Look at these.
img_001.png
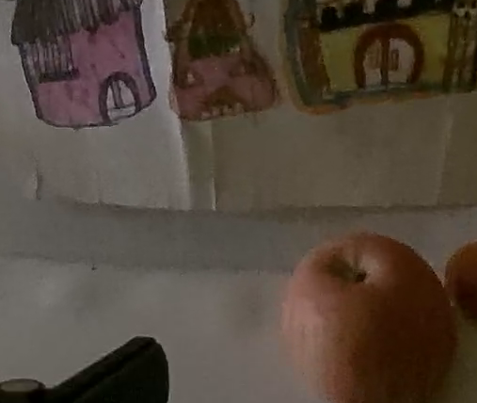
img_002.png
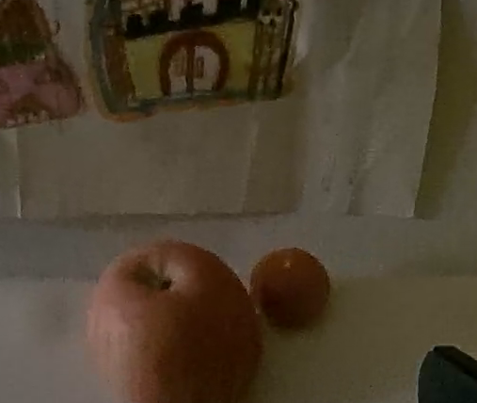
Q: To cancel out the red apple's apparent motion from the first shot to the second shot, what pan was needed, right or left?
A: left
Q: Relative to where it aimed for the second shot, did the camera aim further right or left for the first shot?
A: left
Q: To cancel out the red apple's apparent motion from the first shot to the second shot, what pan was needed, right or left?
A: left
